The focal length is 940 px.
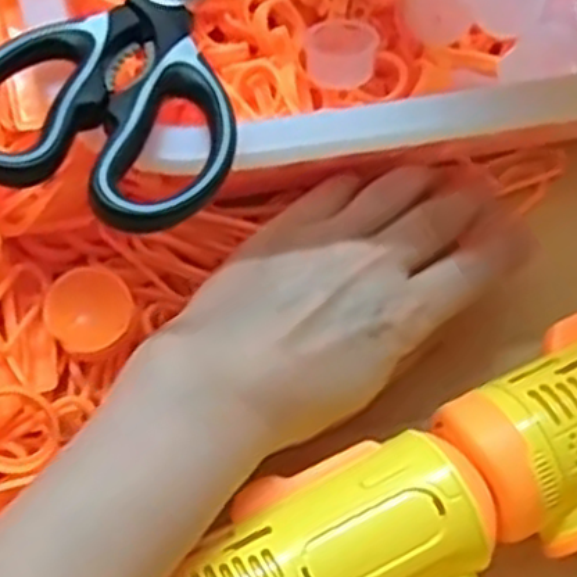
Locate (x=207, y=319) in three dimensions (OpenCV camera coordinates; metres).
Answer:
(-0.028, 0.011, 0.323)

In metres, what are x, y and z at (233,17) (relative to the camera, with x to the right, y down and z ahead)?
(-0.023, -0.107, 0.394)

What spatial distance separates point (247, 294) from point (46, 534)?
117 millimetres

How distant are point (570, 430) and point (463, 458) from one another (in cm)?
3.8

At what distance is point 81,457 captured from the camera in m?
0.277

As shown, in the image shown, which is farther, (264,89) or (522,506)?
(264,89)

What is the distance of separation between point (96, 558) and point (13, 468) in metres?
0.099

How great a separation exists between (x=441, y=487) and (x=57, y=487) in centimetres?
13.3

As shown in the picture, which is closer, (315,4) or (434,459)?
(434,459)

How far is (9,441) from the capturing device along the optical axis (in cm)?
35.2

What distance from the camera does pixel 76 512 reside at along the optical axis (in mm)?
267

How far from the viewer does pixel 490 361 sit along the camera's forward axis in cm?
40.2

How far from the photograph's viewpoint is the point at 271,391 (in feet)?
1.033

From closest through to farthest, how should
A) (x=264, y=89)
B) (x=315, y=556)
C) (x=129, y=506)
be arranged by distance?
(x=129, y=506) → (x=315, y=556) → (x=264, y=89)

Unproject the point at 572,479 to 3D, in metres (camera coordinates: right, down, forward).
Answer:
(0.101, 0.069, 0.339)

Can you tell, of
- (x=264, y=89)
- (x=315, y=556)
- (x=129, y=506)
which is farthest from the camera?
(x=264, y=89)

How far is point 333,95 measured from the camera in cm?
39.5

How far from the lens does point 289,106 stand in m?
0.374

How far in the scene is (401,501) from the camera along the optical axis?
322mm

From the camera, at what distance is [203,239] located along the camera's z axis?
0.400 m

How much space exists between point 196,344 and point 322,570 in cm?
8.7

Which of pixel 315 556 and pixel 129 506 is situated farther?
pixel 315 556

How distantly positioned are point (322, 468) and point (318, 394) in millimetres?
30
